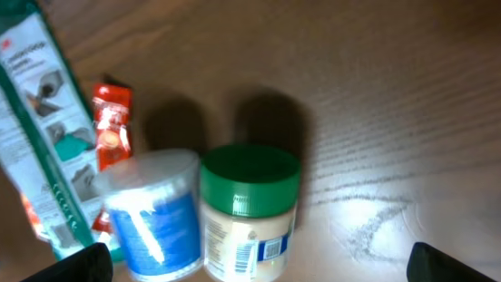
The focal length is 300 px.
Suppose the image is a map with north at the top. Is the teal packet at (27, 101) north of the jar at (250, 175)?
yes

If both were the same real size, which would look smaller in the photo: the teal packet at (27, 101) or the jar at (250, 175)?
the teal packet

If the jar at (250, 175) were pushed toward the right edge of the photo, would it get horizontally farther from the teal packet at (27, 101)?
yes

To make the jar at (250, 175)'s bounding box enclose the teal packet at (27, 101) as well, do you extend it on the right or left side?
left

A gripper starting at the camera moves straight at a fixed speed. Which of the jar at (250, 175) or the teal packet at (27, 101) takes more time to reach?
the teal packet

